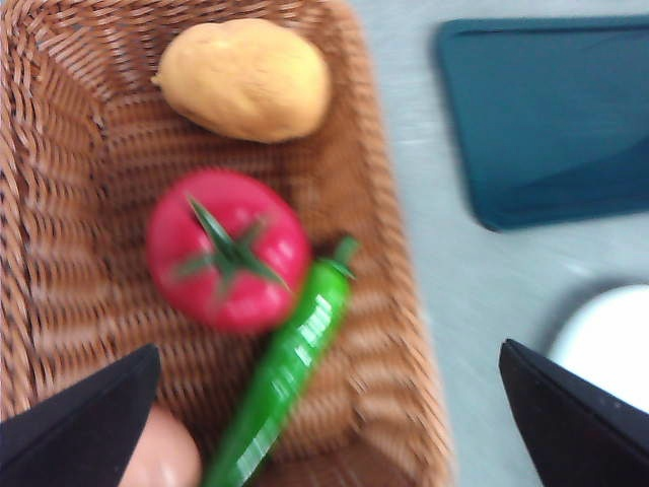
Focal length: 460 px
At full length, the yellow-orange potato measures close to 94 mm.
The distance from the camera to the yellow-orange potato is 243 mm.
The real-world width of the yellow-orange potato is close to 66 mm.
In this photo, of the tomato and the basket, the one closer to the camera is the tomato.
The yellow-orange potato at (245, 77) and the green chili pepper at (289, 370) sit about 157 mm from each other.
